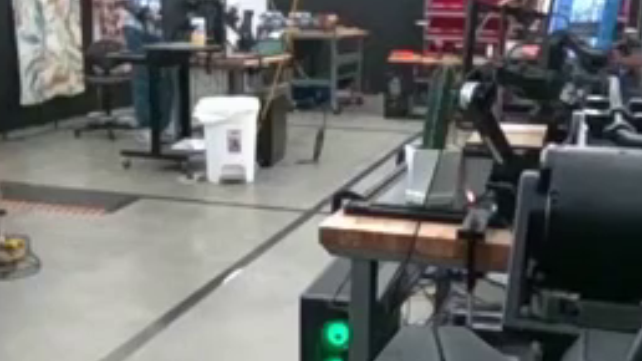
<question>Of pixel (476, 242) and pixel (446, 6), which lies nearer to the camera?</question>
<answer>Pixel (476, 242).</answer>
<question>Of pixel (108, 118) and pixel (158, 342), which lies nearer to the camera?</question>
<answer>Pixel (158, 342).</answer>
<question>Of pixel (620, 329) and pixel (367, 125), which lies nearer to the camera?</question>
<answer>Pixel (620, 329).</answer>
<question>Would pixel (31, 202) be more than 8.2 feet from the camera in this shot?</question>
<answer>Yes.</answer>
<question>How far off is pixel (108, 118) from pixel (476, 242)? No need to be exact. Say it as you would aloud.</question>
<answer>Nineteen feet.</answer>
